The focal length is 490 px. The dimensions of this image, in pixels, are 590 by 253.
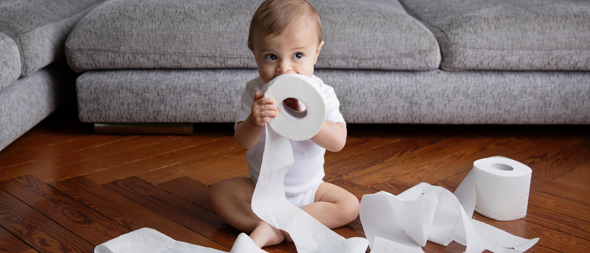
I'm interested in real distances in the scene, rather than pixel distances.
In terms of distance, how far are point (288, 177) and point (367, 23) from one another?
773 mm

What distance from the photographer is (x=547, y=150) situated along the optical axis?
1.67 meters

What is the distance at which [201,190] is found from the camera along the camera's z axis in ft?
4.31

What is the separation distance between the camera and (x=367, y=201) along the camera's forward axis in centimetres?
110

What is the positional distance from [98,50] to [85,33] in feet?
0.23

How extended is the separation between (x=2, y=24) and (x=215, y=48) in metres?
0.66

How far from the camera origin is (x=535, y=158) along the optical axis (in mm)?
1582

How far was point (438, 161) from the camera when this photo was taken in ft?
5.10

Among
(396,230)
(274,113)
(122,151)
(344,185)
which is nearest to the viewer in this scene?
(274,113)

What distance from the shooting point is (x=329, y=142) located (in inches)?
39.4

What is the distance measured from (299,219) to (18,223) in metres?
0.63

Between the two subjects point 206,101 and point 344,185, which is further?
point 206,101

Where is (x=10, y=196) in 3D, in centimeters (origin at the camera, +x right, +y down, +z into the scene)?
(-72, 18, 124)

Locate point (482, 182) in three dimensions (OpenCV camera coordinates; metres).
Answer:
(0.44, 0.13, 1.17)

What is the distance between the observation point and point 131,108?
1.71m

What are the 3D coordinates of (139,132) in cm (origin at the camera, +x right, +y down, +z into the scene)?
(-57, 2, 180)

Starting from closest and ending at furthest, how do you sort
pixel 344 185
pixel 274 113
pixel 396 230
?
pixel 274 113 → pixel 396 230 → pixel 344 185

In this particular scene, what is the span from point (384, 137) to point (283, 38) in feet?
3.15

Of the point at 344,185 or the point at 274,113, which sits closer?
the point at 274,113

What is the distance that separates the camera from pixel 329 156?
5.20ft

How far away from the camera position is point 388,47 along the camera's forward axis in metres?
1.64

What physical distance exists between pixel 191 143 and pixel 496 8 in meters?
1.19

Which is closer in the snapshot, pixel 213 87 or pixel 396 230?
pixel 396 230
